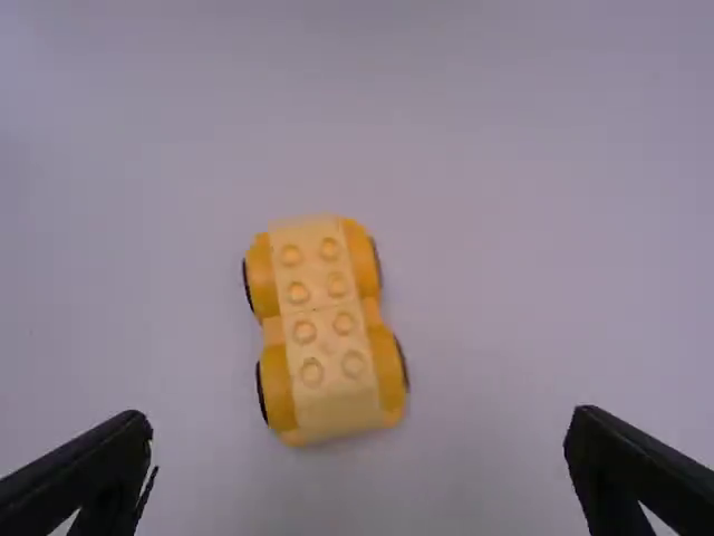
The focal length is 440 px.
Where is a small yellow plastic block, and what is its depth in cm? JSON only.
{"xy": [333, 374], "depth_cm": 16.3}
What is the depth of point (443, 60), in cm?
27.4
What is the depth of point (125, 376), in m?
0.196
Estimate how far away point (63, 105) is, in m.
0.250
